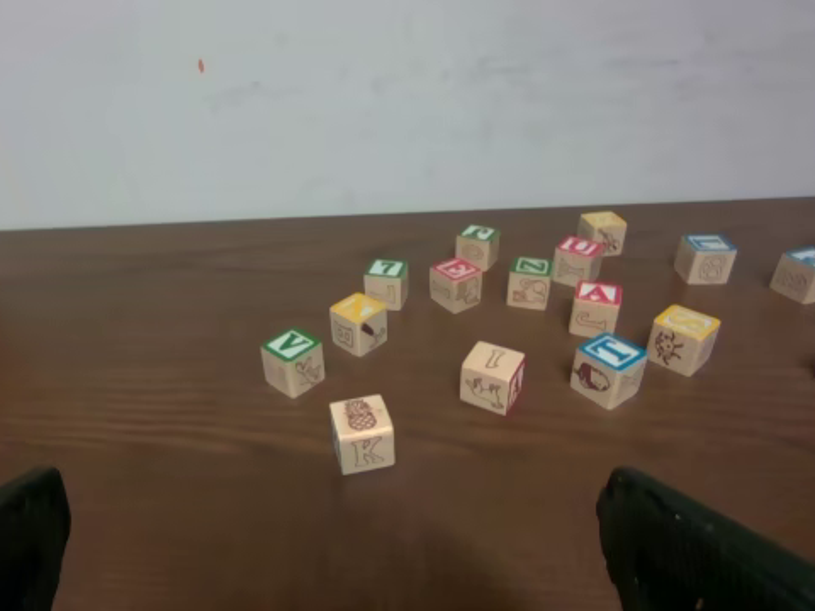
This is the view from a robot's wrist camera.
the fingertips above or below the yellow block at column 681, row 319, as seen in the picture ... below
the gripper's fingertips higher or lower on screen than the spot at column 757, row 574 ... higher
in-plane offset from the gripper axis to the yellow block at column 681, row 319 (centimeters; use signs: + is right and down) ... (22.7, 9.1)
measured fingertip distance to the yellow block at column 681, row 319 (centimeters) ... 34.4
